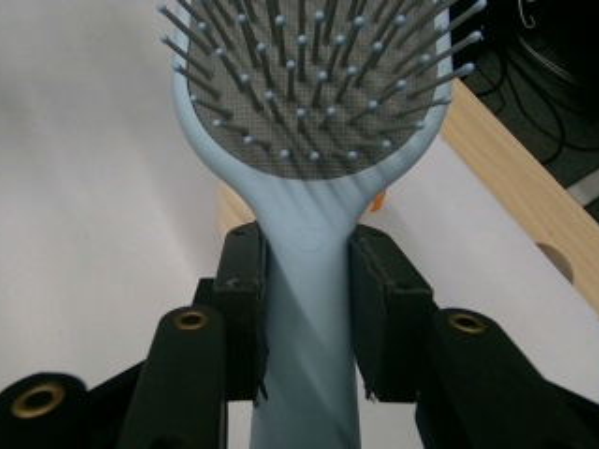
the surface at (358, 21) distance to camera - 87 millimeters
the hairbrush at pixel (307, 141) depth - 94 millimeters
the surface at (165, 77) camera distance - 382 millimeters
camera depth of the surface at (313, 391) - 84 millimeters
